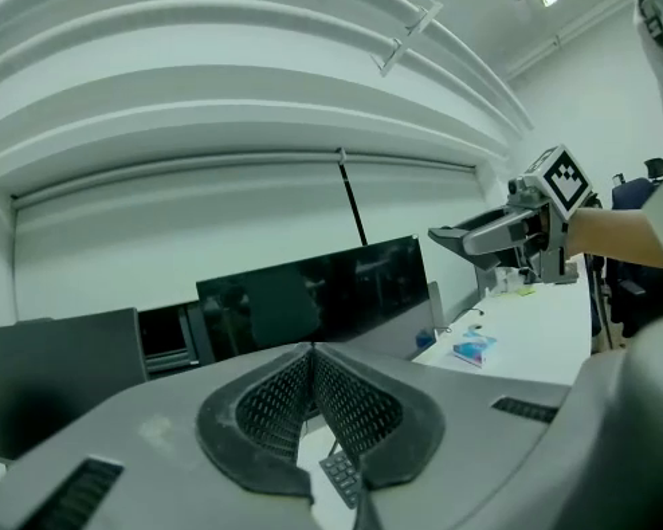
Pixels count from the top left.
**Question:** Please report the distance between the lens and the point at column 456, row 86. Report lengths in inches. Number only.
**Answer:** 34.7

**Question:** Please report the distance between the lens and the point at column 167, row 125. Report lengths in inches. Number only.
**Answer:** 18.7

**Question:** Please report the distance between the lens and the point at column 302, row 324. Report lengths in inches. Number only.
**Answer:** 16.5

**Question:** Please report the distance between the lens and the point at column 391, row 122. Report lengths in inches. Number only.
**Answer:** 39.7

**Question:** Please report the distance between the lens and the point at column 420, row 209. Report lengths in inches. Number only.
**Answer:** 51.4

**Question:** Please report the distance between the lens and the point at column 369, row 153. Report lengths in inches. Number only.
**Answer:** 44.7

